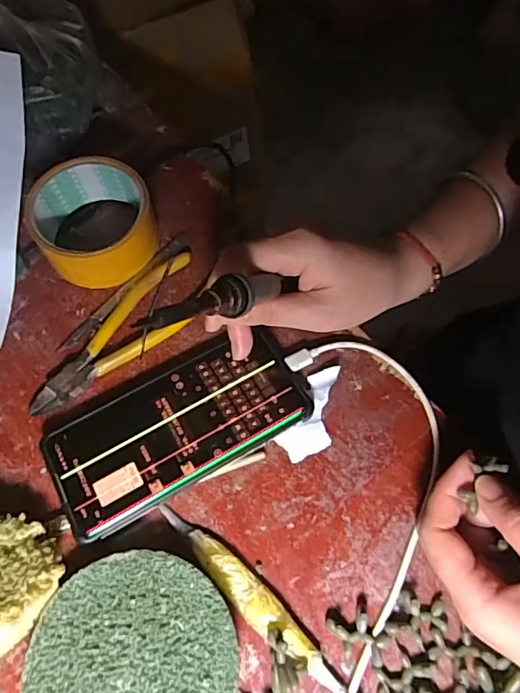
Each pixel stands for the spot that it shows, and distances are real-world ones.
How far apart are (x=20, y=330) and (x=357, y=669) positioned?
0.313 m

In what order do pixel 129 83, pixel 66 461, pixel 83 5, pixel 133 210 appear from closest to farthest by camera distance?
pixel 66 461, pixel 133 210, pixel 83 5, pixel 129 83

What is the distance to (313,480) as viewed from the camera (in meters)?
0.321

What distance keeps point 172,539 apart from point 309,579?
0.085m

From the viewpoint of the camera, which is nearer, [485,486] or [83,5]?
[485,486]

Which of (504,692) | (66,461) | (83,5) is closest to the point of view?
(504,692)

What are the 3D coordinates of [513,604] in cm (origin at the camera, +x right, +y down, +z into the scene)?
(11.8, 12.0, 23.6)

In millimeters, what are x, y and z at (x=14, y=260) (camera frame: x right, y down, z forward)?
(-184, -65, 380)

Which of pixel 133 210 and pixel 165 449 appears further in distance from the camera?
pixel 133 210

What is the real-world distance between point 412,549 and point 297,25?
1.743 m

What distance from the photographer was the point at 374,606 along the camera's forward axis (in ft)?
0.954

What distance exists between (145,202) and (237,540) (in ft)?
0.787

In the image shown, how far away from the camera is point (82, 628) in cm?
27.1

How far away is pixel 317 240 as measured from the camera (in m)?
0.295

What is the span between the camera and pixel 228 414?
1.073ft

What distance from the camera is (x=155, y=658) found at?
0.860ft

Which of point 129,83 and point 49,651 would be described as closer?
point 49,651

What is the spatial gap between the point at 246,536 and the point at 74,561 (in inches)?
3.92

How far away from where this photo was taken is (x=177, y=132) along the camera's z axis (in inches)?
17.72

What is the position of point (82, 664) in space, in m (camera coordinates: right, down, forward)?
(-0.092, 0.165, 0.263)

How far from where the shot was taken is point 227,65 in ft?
2.345

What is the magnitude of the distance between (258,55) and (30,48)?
1293 millimetres

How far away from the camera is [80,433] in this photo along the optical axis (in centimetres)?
32.5
